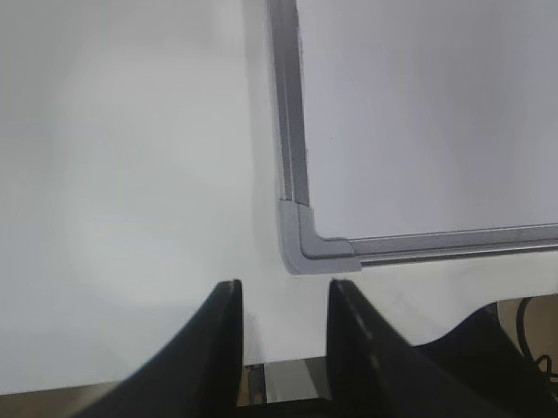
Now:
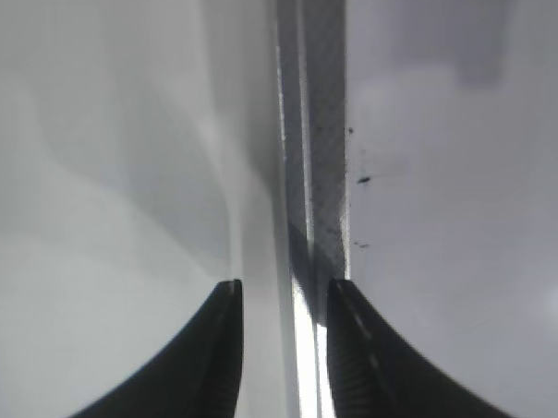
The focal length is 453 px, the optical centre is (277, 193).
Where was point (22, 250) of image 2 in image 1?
out of view
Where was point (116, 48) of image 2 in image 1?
out of view
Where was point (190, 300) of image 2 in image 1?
out of view
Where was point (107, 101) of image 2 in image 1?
out of view
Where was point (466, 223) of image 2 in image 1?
out of view
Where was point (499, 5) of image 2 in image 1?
out of view
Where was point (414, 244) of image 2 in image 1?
out of view
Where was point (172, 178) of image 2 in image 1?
out of view
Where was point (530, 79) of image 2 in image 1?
out of view
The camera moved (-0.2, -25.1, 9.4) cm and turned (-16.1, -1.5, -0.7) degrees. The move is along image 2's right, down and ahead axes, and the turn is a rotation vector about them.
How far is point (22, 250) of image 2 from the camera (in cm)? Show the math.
In image 1: out of view, so can't triangulate
Estimated depth ≈ 14.0 cm
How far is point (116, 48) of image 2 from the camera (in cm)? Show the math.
In image 1: out of view, so can't triangulate
Estimated depth ≈ 12.2 cm
